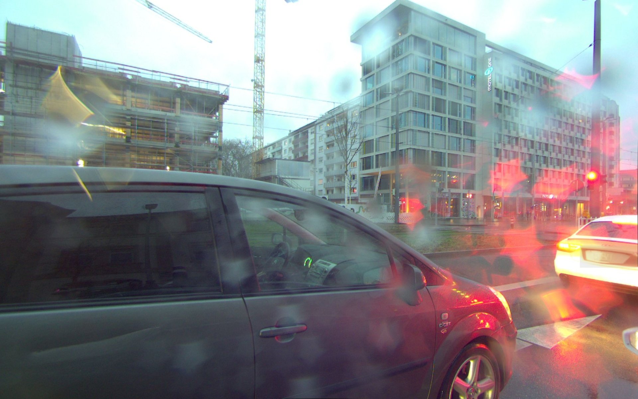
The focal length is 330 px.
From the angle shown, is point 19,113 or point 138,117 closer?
point 19,113

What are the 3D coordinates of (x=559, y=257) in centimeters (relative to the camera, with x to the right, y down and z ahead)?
(410, 92, 564)

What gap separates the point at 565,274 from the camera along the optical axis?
5.40 m

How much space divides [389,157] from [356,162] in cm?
1711

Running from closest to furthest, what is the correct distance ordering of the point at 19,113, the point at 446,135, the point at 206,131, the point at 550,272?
the point at 550,272 < the point at 19,113 < the point at 206,131 < the point at 446,135

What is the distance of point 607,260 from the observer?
5082mm

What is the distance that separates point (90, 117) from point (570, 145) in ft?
318

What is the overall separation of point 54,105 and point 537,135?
85.0 m

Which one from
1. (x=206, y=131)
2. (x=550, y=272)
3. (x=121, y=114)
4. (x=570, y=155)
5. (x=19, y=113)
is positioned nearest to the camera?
(x=550, y=272)

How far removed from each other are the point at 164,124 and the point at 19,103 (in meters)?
13.7

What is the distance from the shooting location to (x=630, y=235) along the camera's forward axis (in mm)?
4920

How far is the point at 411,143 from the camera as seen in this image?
55170 mm

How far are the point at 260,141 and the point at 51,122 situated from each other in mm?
34983

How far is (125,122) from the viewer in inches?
1531

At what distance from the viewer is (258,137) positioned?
216ft

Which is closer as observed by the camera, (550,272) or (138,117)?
(550,272)

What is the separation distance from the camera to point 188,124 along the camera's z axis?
1636 inches

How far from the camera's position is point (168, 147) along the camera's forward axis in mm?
40540

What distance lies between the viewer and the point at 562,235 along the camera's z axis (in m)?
5.71

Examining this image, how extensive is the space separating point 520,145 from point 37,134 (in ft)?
259

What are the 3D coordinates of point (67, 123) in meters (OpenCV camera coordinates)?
(-28.06, -8.35, 36.23)

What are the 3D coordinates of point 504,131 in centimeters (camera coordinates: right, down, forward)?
(3663, -1343, 6530)
